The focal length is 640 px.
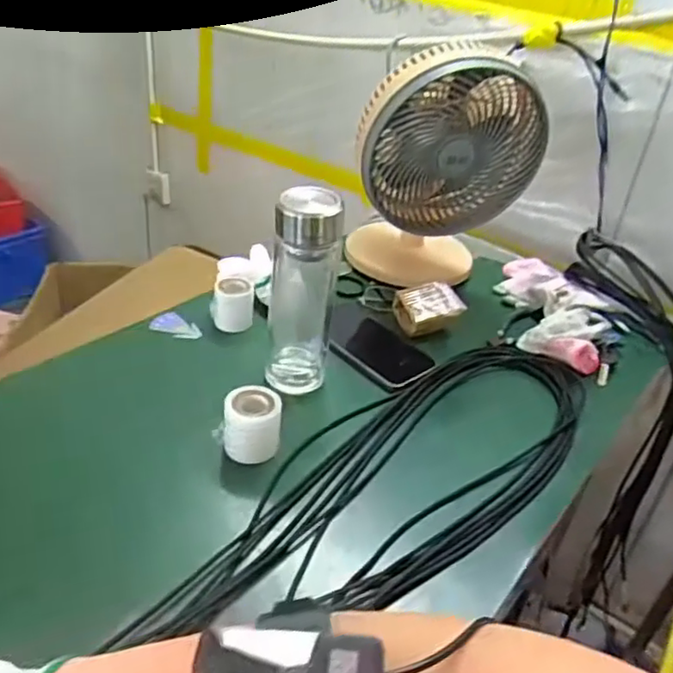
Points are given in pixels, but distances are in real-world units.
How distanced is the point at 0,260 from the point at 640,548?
2002 millimetres

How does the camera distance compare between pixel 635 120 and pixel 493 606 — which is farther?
pixel 635 120

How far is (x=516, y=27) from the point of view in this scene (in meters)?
1.009

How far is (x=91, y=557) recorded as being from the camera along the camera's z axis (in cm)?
65.7

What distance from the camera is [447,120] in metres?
0.729

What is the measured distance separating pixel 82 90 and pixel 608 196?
1.412m

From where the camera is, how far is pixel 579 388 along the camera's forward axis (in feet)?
2.337

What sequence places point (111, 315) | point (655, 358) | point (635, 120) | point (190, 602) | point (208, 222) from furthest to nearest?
point (208, 222) > point (111, 315) > point (635, 120) > point (655, 358) > point (190, 602)

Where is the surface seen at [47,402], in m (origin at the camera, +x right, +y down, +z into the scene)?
(-0.306, 0.070, 0.679)

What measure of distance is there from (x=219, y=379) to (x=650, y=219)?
2.332 feet

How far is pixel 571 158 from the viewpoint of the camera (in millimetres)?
1045

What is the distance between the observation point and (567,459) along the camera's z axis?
62.7cm

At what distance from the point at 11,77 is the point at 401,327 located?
2260 millimetres

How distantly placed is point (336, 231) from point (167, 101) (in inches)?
48.43

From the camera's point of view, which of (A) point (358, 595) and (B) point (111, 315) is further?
(B) point (111, 315)

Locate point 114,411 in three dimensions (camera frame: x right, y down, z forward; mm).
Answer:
(-245, 83, 707)

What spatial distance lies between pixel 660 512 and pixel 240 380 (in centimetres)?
83.0

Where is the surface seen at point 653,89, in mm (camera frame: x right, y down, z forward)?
(474, -369, 958)

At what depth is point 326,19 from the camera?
4.092ft

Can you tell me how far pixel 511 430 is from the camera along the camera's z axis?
2.080 feet

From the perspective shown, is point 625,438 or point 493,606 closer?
point 493,606

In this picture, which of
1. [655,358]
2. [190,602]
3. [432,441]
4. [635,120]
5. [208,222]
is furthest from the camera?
[208,222]

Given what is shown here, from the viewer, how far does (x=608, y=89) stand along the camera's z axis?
3.264ft
